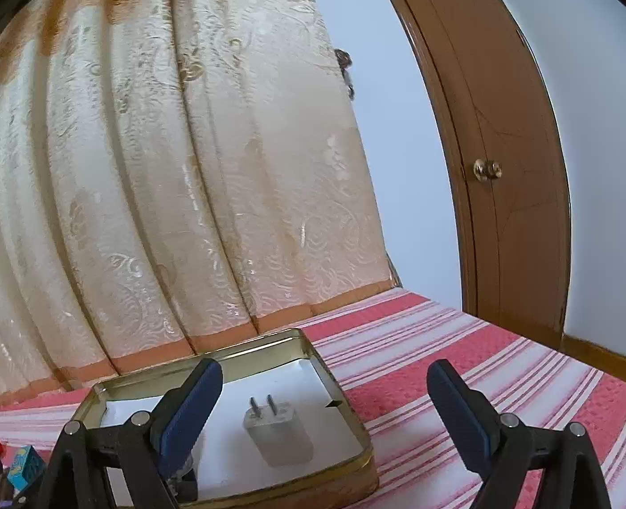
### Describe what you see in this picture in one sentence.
An open gripper is over a gold-rimmed container holding a white plug adapter, on a pink and white striped cloth, with a cream curtain and a brown door behind.

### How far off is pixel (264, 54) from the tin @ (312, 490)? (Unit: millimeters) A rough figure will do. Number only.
512

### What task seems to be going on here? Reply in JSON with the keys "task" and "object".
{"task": "picking up an object from a container or placing it there", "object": "white plug adapter"}

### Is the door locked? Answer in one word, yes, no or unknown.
Unknown

